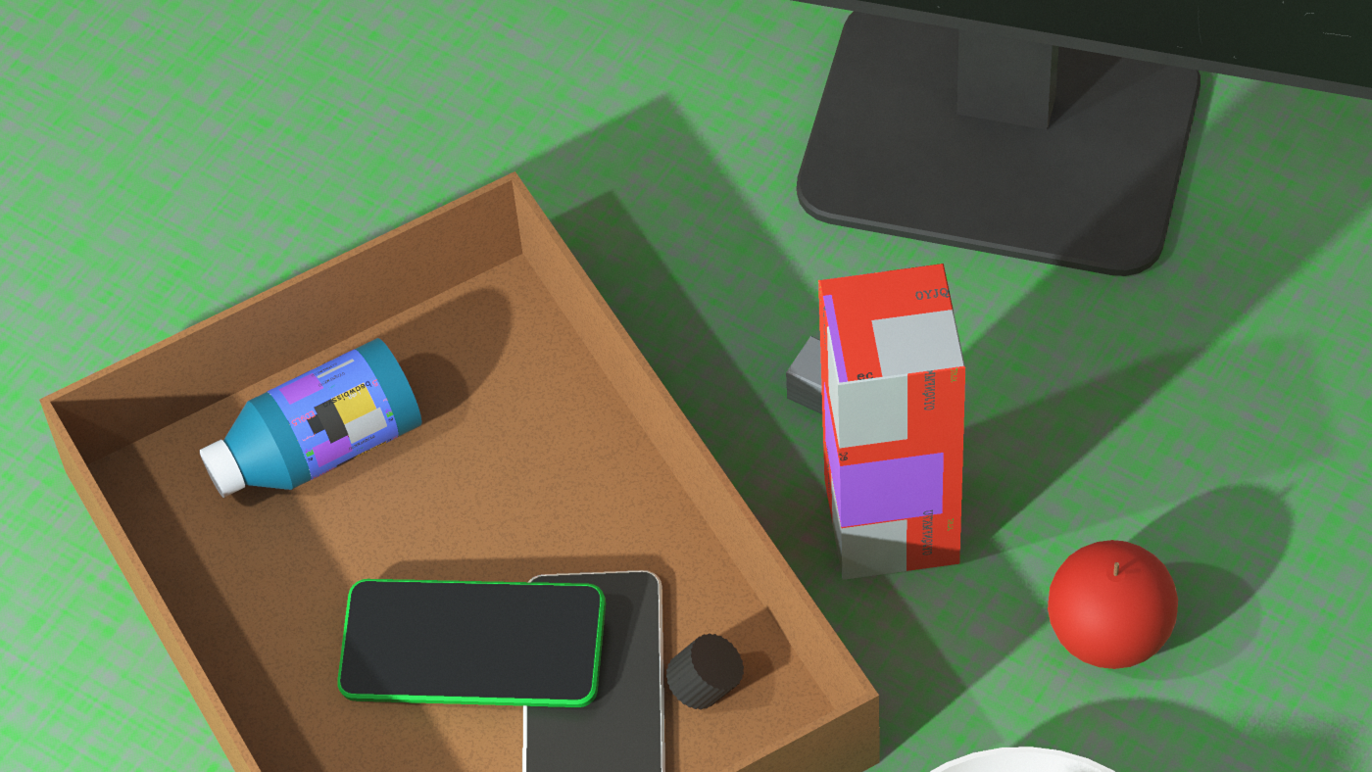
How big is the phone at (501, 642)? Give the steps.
Physical size ≈ 14.3 cm
Edge pixels: (343, 638), (601, 646)
Size in the image = √((601 − 343)² + (646 − 638)²) = 258 px
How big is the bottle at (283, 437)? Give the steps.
Physical size ≈ 12.1 cm
Edge pixels: (210, 474), (405, 378)
Size in the image = √((405 − 210)² + (474 − 378)²) = 217 px
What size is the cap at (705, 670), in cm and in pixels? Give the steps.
Physical size ≈ 4.1 cm
Edge pixels: (675, 695), (734, 647)
Size in the image = √((734 − 675)² + (695 − 647)²) = 76 px
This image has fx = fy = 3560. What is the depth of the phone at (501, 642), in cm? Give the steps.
Depth = focal length × physical size ÷ size in the image = 3560 × 14.3 ÷ 258 = 197.3 cm
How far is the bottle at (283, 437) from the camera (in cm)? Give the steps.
Depth = focal length × physical size ÷ size in the image = 3560 × 12.1 ÷ 217 = 198.5 cm
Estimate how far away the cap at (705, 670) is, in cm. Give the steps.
Depth = focal length × physical size ÷ size in the image = 3560 × 4.1 ÷ 76 = 192.1 cm
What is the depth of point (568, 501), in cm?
200.3
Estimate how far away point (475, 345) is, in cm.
206.5
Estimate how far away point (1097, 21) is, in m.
2.013
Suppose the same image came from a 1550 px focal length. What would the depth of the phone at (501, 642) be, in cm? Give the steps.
Depth = focal length × physical size ÷ size in the image = 1550 × 14.3 ÷ 258 = 85.9 cm
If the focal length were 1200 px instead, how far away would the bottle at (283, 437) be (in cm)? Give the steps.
Depth = focal length × physical size ÷ size in the image = 1200 × 12.1 ÷ 217 = 66.9 cm
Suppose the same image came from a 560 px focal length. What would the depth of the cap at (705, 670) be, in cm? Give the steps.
Depth = focal length × physical size ÷ size in the image = 560 × 4.1 ÷ 76 = 30.2 cm
